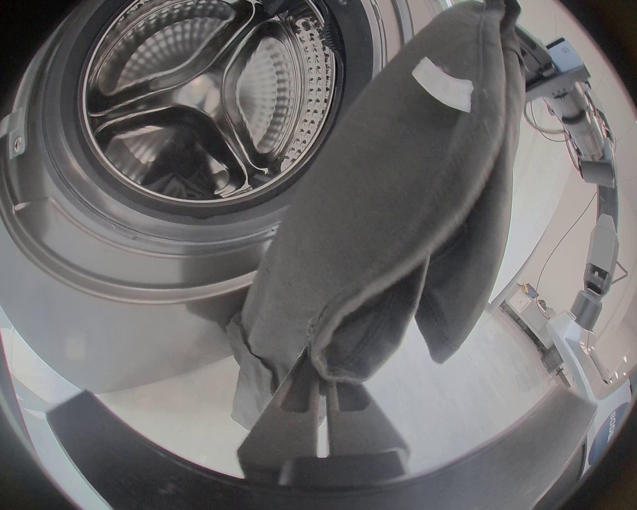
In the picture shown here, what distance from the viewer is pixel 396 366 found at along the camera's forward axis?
44.1 cm

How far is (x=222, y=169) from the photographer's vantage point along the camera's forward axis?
0.36 meters

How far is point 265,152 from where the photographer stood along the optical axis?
403 mm

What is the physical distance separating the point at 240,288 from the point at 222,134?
1.097ft

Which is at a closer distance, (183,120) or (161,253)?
(161,253)

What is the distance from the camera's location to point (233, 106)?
0.26 meters

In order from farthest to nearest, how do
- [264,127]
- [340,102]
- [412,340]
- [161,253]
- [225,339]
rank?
1. [412,340]
2. [264,127]
3. [225,339]
4. [340,102]
5. [161,253]

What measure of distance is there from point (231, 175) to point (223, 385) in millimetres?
469

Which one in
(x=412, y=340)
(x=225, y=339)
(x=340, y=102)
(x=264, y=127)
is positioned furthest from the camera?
(x=412, y=340)

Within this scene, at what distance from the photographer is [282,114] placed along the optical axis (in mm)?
354

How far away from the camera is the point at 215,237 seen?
0.499 ft

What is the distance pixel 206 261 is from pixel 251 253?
5.3cm

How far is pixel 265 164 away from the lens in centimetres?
42.1

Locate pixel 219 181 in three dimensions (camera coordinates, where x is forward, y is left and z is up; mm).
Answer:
(367, 243, 182)

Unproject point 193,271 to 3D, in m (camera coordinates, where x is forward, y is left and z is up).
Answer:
(0.150, 0.126, -0.017)

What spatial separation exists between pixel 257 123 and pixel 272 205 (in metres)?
0.30

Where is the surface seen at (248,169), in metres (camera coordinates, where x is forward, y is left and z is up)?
(0.398, 0.178, 0.222)

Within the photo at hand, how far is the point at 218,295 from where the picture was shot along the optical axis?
0.613 ft

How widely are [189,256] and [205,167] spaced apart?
1.014 ft

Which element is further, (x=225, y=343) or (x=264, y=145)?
(x=264, y=145)

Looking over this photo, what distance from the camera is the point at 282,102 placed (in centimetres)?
33.2

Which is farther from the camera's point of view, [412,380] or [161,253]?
[412,380]

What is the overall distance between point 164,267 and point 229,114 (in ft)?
1.11
